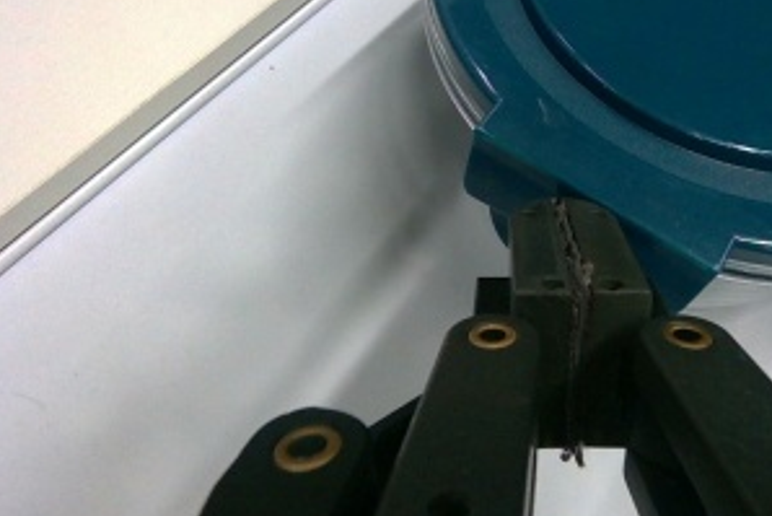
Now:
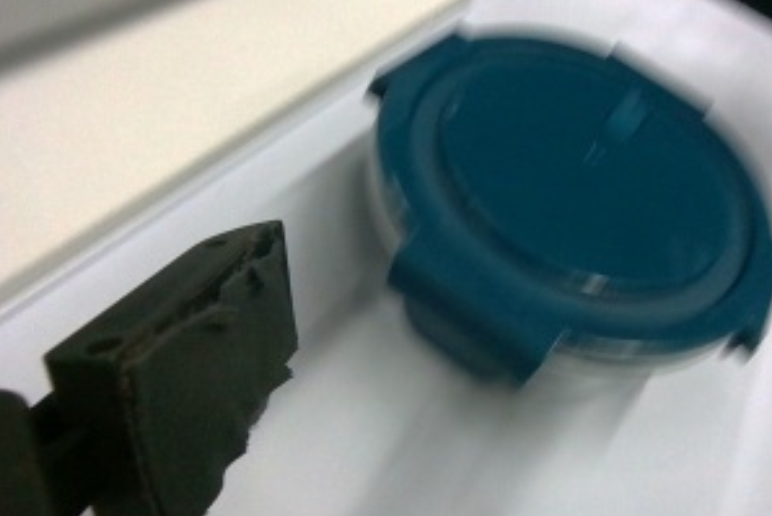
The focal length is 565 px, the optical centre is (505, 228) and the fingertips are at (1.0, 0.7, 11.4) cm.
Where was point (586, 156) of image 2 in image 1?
out of view
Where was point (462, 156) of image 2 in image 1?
[552, 0]
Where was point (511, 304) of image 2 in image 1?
[651, 203]
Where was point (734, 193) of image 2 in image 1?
out of view
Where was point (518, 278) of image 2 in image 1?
[655, 164]
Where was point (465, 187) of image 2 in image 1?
[561, 38]
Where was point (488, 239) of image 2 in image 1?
[605, 110]
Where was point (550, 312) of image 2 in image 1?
[709, 210]
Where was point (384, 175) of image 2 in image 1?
[446, 35]
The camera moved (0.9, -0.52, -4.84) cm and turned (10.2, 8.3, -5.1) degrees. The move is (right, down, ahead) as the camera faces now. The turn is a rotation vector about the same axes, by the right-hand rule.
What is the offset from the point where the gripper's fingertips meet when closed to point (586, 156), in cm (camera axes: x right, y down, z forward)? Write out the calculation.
Match in image 1: out of view, so can't triangulate
Depth by eye ≈ 19.7 cm
Right of the camera = (x - centre x) × depth / focal length = (586 - 505) × 19.7 / 565 = 2.8 cm
Down from the camera = (y - centre y) × depth / focal length = (156 - 228) × 19.7 / 565 = -2.5 cm
From the fingertips = (right, down, depth) - fingertips = (2.8, -2.5, 19.7) - (1.0, 0.7, 11.4) = (1.8, -3.2, 8.3) cm
Is that point where the fingertips would close? no
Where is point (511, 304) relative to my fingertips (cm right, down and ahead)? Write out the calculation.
Match in image 1: (651, 203)
Lens distortion: small
With the camera's turn undone = (651, 203) rotated by (-10.2, -8.3, 5.1) degrees = (564, 313)
Parallax in x = 564 - 511 = 53 px
Pixels from centre = 564 - 505 = 59 px
Depth = (focal length × move right - pixels from centre × move ahead) / parallax = (565 × 0.9 - 59 × (-4.84)) / 53 = (508.5 - (-285.56)) / 53 = 794.06 / 53 = 15.0 cm
Right of the camera = (x - centre x) × depth / focal length = (511 - 505) × 15.0 / 565 = 0.2 cm
Down from the camera = (y - centre y) × depth / focal length = (304 - 228) × 15.0 / 565 = 2.0 cm
From the fingertips = (right, down, depth) - fingertips = (0.2, 2.0, 15.0) - (1.0, 0.7, 11.4) = (-0.8, 1.3, 3.6) cm
Is that point where the fingertips would close? no
